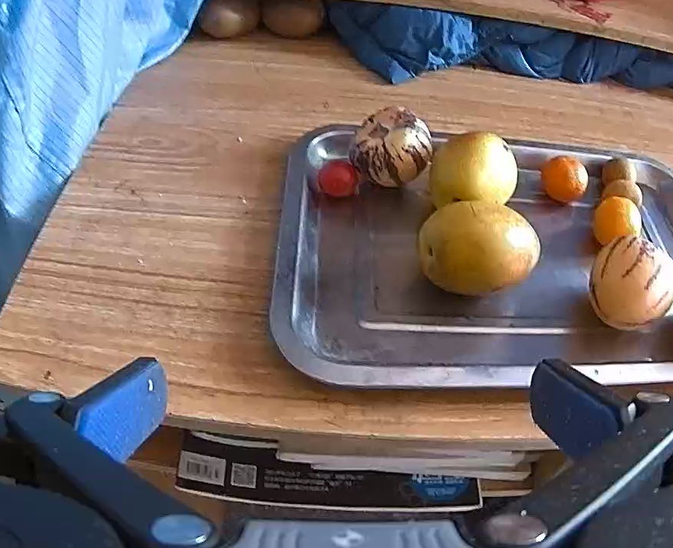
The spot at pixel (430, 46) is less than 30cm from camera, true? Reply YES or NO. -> NO
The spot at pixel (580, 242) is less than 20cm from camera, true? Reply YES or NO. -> NO
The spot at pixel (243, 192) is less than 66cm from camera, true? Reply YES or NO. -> YES
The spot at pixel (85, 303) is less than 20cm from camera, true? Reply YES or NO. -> NO
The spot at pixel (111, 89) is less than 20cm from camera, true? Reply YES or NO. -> NO
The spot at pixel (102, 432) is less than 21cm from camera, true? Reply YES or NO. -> YES
